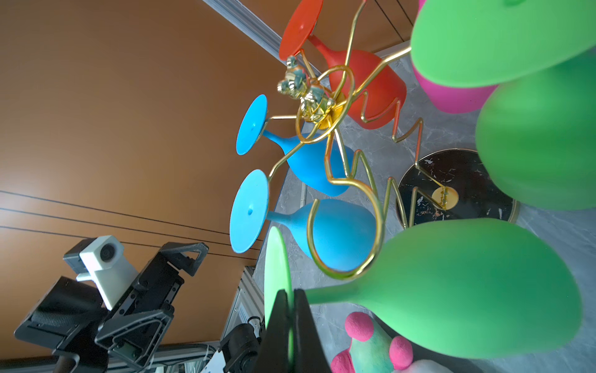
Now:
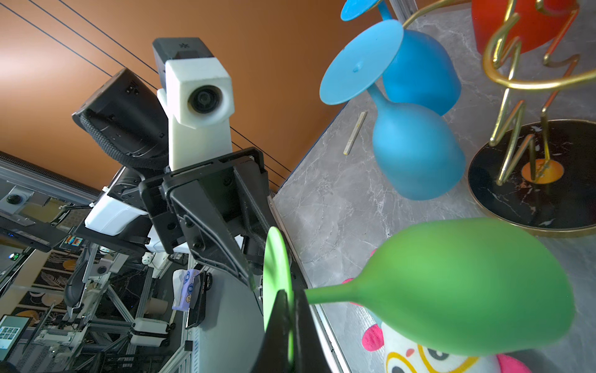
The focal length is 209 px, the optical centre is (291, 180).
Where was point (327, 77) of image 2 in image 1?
[234, 215]
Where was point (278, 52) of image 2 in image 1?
[214, 146]
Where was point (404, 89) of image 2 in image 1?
[312, 178]
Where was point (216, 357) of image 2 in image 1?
out of view
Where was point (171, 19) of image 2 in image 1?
[101, 159]
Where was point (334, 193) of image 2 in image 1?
[304, 256]
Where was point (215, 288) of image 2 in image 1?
out of view
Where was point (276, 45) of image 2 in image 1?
[209, 141]
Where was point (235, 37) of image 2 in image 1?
[169, 150]
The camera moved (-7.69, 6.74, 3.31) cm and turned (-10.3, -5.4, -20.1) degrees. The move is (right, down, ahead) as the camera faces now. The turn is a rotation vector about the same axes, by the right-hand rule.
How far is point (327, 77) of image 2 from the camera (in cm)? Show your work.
In image 1: (234, 215)
Lens distortion: small, but non-square pixels can throw off triangulation
Estimated depth ≈ 20.0 cm
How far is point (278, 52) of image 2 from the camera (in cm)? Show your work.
In image 1: (214, 146)
Lens distortion: small, but non-square pixels can throw off triangulation
Estimated depth ≈ 61.4 cm
